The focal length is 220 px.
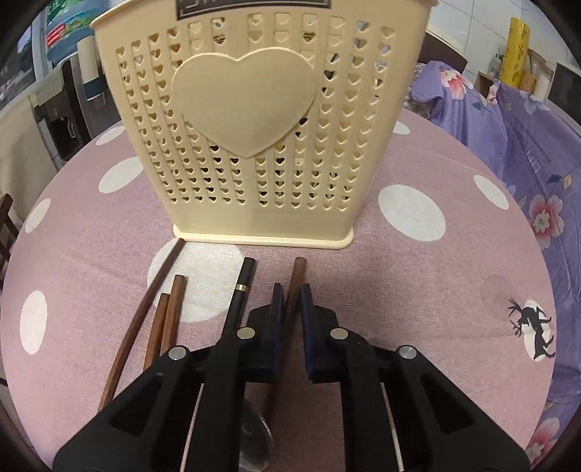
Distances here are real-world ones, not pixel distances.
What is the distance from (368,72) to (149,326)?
0.565ft

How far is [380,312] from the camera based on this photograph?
12.5cm

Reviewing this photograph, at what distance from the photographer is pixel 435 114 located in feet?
1.33

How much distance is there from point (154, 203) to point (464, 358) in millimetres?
278

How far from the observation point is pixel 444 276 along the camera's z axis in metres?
0.14

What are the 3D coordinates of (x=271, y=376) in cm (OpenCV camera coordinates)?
(-0.7, 4.9, 6.6)

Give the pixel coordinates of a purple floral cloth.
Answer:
(527,145)

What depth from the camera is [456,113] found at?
1.244ft

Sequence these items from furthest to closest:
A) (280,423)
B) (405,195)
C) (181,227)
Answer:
(405,195) > (181,227) > (280,423)

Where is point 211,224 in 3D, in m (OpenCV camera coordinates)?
(-0.053, -0.006, 0.142)

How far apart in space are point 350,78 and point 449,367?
0.551 feet

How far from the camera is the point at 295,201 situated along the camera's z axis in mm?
122

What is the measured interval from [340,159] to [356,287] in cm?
8.0

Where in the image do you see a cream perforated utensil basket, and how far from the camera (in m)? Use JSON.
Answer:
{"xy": [254, 145], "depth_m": 0.092}

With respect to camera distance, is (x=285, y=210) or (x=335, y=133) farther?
(x=285, y=210)

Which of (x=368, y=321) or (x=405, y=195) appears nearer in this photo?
(x=368, y=321)

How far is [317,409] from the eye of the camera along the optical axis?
0.294 feet

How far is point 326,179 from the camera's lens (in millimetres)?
109

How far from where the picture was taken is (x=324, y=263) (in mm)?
145

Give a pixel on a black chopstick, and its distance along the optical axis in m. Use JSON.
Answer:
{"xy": [241, 290], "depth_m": 0.126}

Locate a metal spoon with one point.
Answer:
[254,435]
